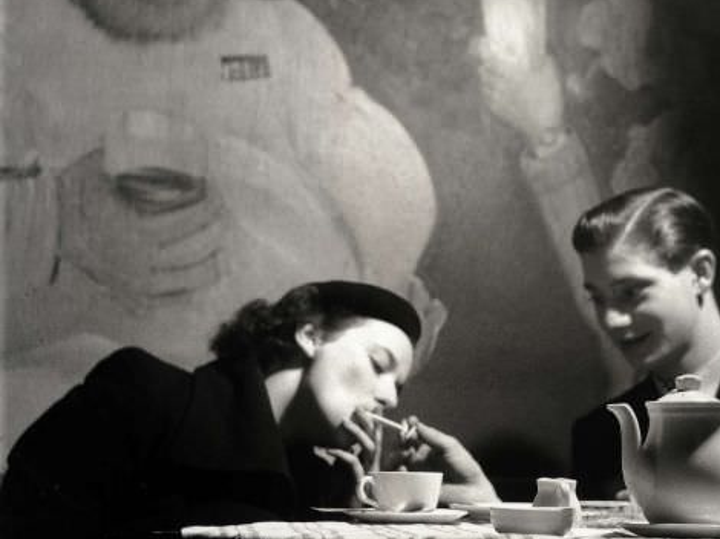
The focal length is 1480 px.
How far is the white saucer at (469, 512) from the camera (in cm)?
250.8
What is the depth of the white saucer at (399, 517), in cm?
235.4
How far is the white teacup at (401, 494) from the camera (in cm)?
244.1
